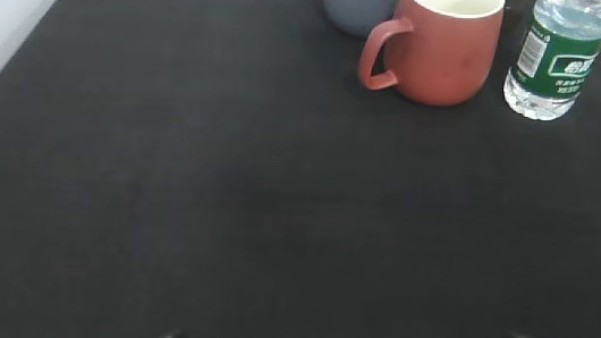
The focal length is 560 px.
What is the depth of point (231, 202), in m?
0.376
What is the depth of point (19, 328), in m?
0.305
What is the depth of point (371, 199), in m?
0.389
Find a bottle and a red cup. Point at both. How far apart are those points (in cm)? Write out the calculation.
Bottle: pixel (580, 2), depth ~ 39.5 cm
Red cup: pixel (443, 31), depth ~ 41.1 cm
Gap across the image ~ 9.3 cm
Depth gap = 41.1 - 39.5 = 1.6 cm
Distance = sqrt(gap across the image**2 + depth gap**2) = sqrt(9.3**2 + 1.6**2) = 9.4 cm
